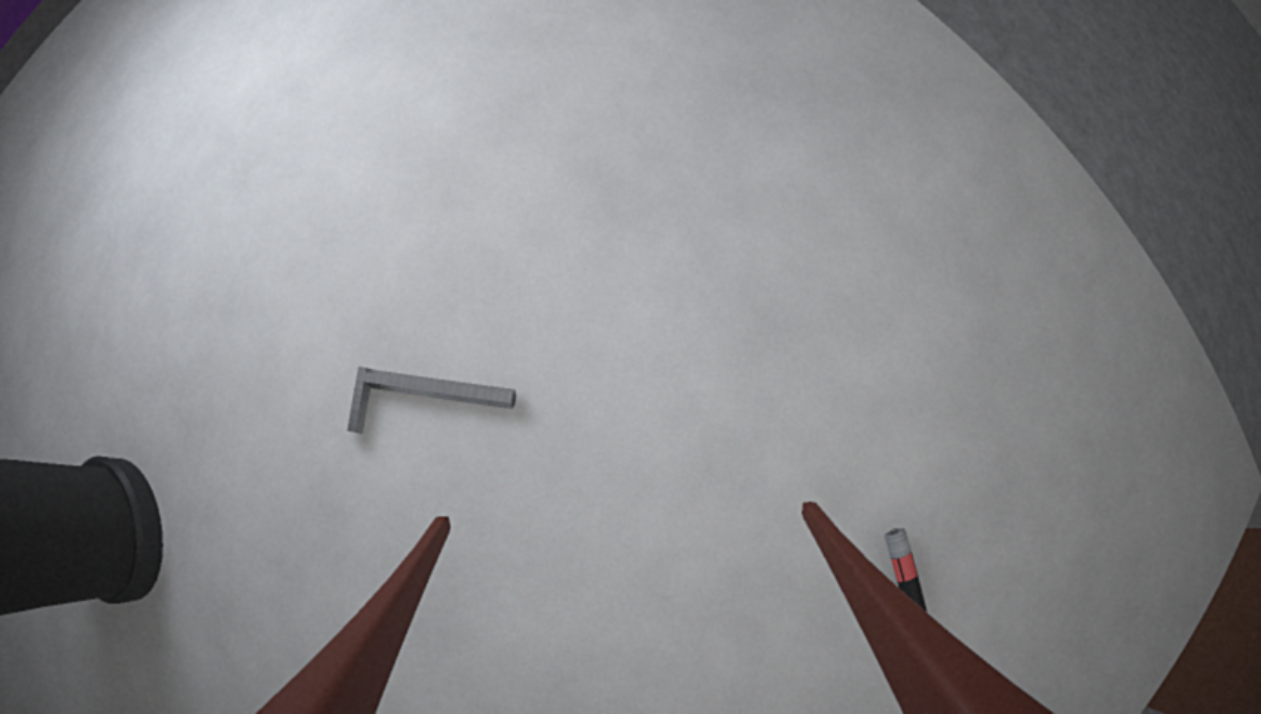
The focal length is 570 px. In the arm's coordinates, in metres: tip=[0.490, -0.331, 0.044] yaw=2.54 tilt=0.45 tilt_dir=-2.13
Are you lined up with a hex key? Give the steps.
Hex key: at (421, 388)
Going straight down, the gripper lands at: (630, 500)
Error right in the picture ≈ -0.093 m
Error up in the picture ≈ 0.052 m
Picture right, in the arm's axes = (cos(yaw), sin(yaw)) = (cos(2.54), sin(2.54)) = (-0.824, 0.566)
Picture up, in the arm's axes = (-sin(yaw), cos(yaw)) = (-0.566, -0.824)
Move = error right * picture right + error up * picture up = -0.093 * (-0.824, 0.566) + 0.052 * (-0.566, -0.824) = (0.047, -0.095) m
Target = tip + move = (0.490, -0.331) + (0.047, -0.095) = (0.537, -0.426) m
Length of the move = sqrt(0.047^2 + (-0.095)^2) = 0.106 m
Lined up (within 0.02 m)? 0.106 >= 0.02, so no
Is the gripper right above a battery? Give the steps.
Battery: at (904, 565)
Going straight down, the gripper lands at: (630, 500)
Error right in the picture ≈ 0.123 m
Error up in the picture ≈ -0.040 m
Picture right, in the arm's axes = (cos(yaw), sin(yaw)) = (cos(2.54), sin(2.54)) = (-0.824, 0.566)
Picture up, in the arm's axes = (-sin(yaw), cos(yaw)) = (-0.566, -0.824)
Move = error right * picture right + error up * picture up = 0.123 * (-0.824, 0.566) + (-0.040) * (-0.566, -0.824) = (-0.079, 0.103) m
Target = tip + move = (0.490, -0.331) + (-0.079, 0.103) = (0.411, -0.228) m
Length of the move = sqrt((-0.079)^2 + 0.103^2) = 0.130 m
Lined up (within 0.02 m)? 0.130 >= 0.02, so no
